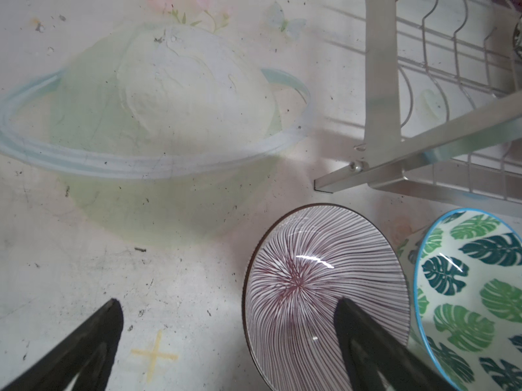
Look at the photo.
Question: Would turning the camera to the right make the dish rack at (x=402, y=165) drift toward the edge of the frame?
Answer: No.

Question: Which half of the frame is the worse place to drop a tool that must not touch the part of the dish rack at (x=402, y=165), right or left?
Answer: Right.

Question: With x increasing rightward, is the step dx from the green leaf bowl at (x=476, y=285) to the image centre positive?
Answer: No.

